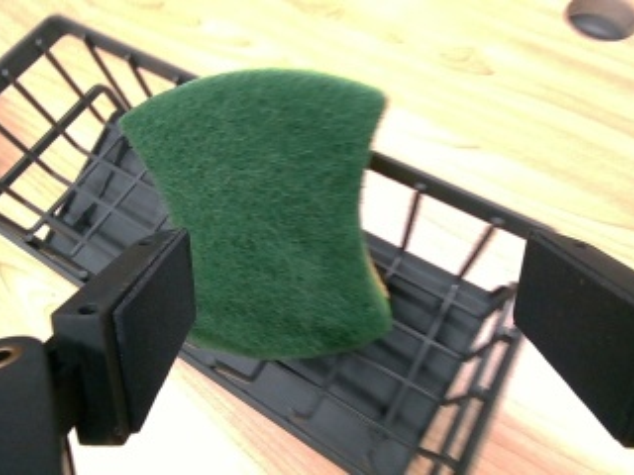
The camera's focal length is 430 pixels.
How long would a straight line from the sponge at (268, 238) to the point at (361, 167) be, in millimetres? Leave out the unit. 37
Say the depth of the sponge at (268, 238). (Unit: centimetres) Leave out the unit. 13.6
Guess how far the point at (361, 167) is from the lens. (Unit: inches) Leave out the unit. 5.0
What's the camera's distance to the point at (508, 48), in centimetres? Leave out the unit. 29.9
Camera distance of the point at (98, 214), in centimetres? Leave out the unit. 24.0
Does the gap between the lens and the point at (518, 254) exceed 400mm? No
